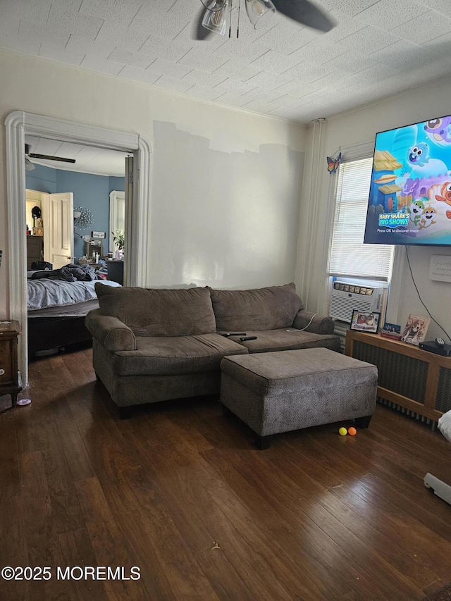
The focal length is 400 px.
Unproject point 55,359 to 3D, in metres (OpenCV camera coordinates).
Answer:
(-1.81, 0.63, 4.25)

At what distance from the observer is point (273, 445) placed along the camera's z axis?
8.53ft

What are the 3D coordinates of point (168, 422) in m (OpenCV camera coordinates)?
(-0.41, 0.88, 2.87)

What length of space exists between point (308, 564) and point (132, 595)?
70 centimetres

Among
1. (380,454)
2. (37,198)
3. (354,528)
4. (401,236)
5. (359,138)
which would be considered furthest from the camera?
(37,198)

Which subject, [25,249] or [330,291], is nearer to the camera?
[25,249]

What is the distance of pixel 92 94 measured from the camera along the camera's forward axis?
3.37m

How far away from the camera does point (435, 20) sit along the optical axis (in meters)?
2.35

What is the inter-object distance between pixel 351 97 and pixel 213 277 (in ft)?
6.96

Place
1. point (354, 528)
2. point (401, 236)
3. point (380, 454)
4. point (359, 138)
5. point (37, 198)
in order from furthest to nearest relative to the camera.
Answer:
point (37, 198) → point (359, 138) → point (401, 236) → point (380, 454) → point (354, 528)

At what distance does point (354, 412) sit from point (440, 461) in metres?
0.58

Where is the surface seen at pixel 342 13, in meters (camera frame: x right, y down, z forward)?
(0.67, -1.65, 2.29)

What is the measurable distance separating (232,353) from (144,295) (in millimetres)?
980

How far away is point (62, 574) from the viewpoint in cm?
152

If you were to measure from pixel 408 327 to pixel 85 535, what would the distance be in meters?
2.73

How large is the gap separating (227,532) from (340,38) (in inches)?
115

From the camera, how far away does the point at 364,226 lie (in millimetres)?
3873

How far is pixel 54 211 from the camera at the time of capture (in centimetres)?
776

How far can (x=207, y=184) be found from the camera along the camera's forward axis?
4.05 m

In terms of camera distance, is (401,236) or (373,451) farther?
(401,236)

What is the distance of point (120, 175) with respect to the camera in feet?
27.8

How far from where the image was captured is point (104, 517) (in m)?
1.84
